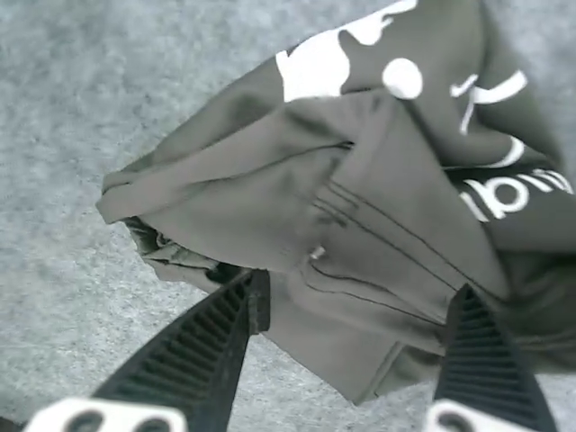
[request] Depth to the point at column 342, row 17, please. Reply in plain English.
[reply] The distance from the camera to the point at column 342, row 17 is 135 millimeters.
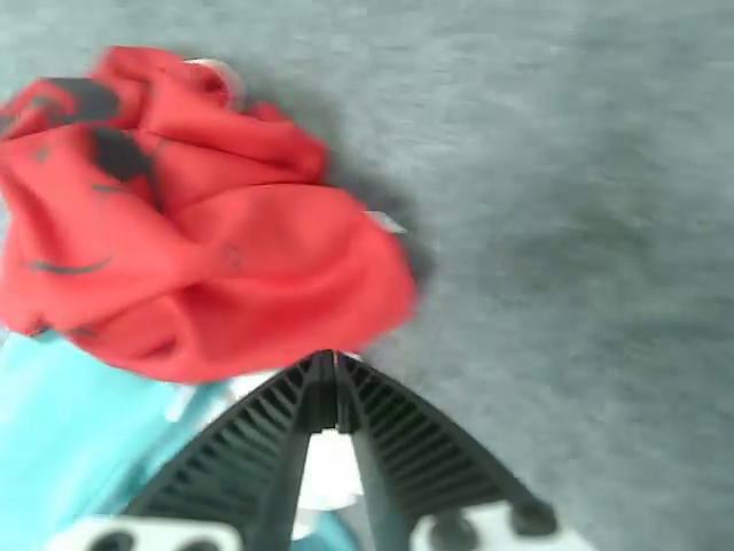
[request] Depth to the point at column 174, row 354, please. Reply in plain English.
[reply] The distance from the camera to the point at column 174, row 354 is 182 millimeters.
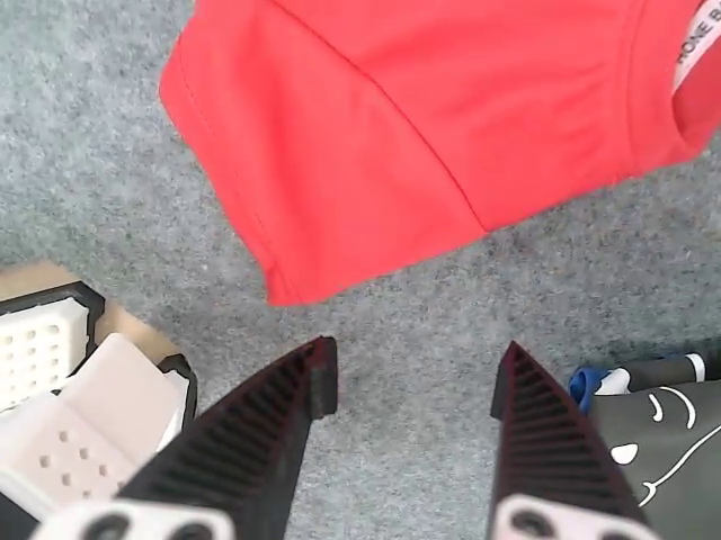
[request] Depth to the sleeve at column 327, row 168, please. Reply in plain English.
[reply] The distance from the camera to the sleeve at column 327, row 168 is 204 millimeters.
